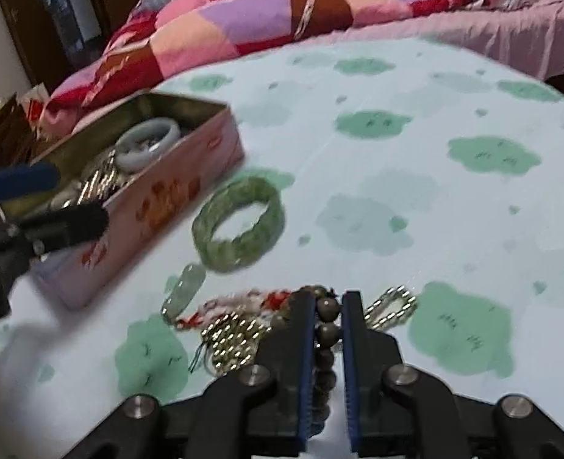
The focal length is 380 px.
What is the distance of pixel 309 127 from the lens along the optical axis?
1.064ft

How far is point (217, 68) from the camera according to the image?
0.47 metres

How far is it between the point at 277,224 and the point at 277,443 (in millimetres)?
179

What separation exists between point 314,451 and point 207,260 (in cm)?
13.7

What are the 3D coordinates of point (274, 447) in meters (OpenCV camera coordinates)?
(-0.003, 0.046, 0.070)

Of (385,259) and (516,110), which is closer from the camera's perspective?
(385,259)

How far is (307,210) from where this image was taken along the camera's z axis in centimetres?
25.1

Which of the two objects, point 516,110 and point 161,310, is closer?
point 161,310

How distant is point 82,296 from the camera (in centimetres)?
22.7

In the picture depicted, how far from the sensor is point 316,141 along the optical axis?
1.001 ft

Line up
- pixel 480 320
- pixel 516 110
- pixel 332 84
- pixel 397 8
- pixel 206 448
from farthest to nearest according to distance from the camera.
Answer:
pixel 397 8 → pixel 332 84 → pixel 516 110 → pixel 480 320 → pixel 206 448

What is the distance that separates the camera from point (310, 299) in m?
0.12

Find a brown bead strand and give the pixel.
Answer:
(328, 335)

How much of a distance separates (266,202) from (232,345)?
0.370 feet

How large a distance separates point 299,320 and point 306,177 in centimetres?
18.4

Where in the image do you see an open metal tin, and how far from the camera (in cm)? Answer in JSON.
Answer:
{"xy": [188, 182], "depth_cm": 27.9}

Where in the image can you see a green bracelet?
(240,225)

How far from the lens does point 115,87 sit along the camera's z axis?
0.88m

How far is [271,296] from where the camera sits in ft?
0.67

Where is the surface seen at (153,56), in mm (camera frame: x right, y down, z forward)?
(-353, -452, 884)
